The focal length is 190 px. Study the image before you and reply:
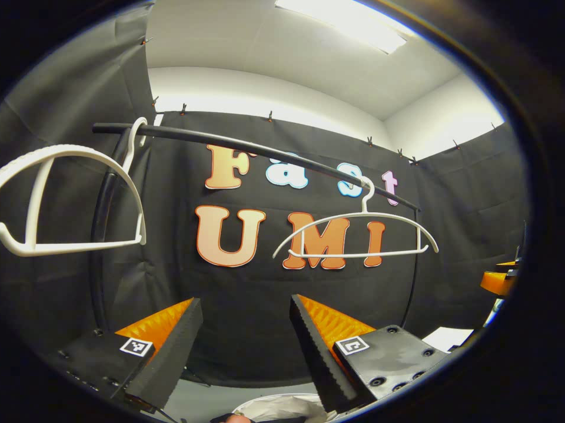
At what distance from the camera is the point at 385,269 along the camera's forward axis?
3.270 feet

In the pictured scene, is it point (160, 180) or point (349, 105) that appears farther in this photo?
point (349, 105)

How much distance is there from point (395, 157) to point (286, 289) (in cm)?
135.4

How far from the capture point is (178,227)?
2.640ft

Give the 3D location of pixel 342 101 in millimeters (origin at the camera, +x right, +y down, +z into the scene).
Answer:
(775, -1416, 1759)

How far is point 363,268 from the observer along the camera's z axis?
95.6 centimetres

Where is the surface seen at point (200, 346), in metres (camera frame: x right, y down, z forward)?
(-0.399, 0.858, 0.704)

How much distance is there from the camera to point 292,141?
3.444 ft

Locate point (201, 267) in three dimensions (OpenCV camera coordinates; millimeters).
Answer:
(-378, 306, 803)

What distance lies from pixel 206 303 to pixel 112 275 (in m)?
0.482

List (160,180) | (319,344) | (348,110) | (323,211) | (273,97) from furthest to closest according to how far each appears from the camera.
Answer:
1. (348,110)
2. (273,97)
3. (323,211)
4. (160,180)
5. (319,344)

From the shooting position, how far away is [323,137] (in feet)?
3.683

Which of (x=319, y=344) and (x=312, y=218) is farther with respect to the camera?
(x=312, y=218)

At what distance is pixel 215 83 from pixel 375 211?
166.9 centimetres

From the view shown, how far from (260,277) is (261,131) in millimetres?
913

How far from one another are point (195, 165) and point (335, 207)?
2.588ft

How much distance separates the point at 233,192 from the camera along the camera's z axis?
2.948ft

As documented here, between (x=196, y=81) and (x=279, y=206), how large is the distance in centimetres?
143.6

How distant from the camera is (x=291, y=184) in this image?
981mm

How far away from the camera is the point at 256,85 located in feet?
4.430

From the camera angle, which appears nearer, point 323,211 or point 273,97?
point 323,211

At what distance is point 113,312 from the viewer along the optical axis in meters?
0.402

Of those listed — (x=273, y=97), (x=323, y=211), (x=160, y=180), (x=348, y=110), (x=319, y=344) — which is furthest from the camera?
(x=348, y=110)
